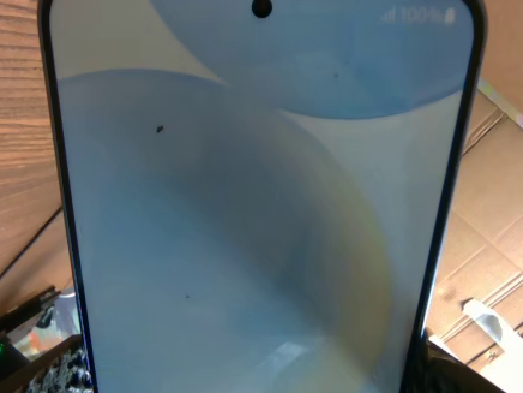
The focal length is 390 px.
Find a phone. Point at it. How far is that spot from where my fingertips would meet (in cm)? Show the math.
Where the fingertips would meet: at (252, 355), depth ≈ 9.5 cm
Phone: at (259, 118), depth ≈ 7.0 cm
Forward = object depth - fingertip depth = 7.0 - 9.5 = -2.5 cm
Right of the fingertips ≈ 0.2 cm
Down from the fingertips ≈ -5.1 cm
Distance = √(forward² + right² + down²) = √((-2.5)² + 0.2² + (-5.1)²) = 5.7 cm
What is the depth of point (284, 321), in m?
0.09
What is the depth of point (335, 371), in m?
0.09
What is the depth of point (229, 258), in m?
0.08
